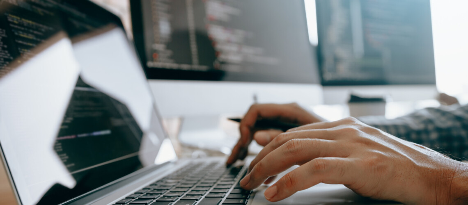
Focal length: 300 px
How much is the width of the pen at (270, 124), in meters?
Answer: 0.010
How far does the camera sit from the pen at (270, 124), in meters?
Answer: 0.356
